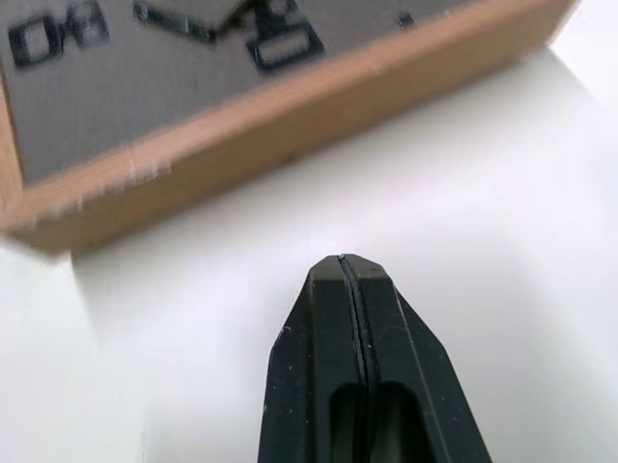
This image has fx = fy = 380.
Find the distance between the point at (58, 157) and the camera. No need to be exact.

103 millimetres

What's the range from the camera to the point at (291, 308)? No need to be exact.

101 millimetres

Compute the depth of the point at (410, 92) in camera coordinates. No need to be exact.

118 millimetres

